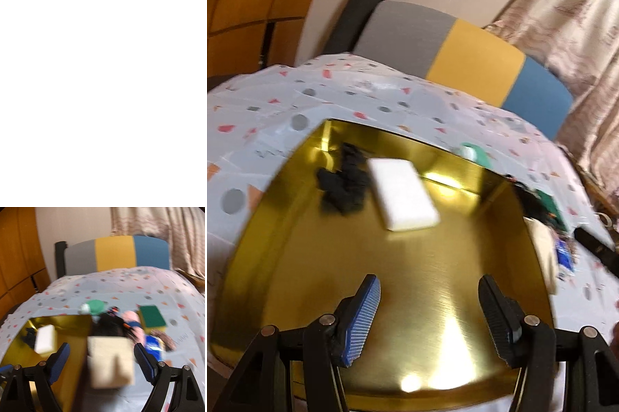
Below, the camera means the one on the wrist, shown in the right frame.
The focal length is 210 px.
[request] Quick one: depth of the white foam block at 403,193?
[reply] The white foam block at 403,193 sits about 229 mm away.
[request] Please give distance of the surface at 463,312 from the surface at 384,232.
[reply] Roughly 116 mm.
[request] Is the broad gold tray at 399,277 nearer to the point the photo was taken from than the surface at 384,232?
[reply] Yes
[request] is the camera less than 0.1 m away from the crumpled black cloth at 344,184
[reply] No
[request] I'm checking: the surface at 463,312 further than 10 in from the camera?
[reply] No
